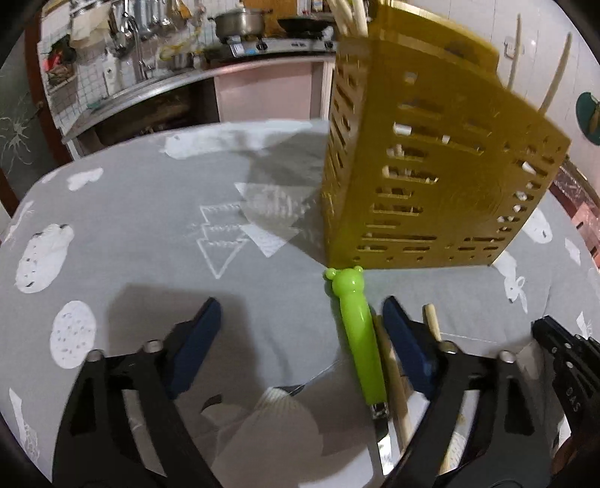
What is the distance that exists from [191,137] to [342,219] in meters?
0.225

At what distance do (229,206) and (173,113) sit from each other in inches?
34.03

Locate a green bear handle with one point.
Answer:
(356, 330)

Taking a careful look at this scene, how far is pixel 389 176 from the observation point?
3.59 inches

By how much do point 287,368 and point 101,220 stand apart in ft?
0.680

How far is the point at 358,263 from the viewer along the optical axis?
0.139 meters

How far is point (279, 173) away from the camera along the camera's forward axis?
201mm

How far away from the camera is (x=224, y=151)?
0.720 feet

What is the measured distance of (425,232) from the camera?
11.8 cm

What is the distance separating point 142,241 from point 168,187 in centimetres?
6.2

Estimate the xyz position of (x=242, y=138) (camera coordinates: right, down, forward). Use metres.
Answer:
(-0.063, -0.110, 0.232)

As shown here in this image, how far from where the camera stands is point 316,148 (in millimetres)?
225

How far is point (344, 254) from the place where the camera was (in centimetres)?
13.4

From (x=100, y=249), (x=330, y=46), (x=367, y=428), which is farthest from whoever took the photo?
(x=330, y=46)

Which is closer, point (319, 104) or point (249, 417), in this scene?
point (249, 417)

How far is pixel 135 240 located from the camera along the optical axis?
0.149 meters

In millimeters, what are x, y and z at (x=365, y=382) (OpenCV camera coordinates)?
(32, 70, 95)

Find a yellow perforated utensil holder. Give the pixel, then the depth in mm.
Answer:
(432, 181), 91 mm

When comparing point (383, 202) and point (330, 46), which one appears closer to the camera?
point (383, 202)
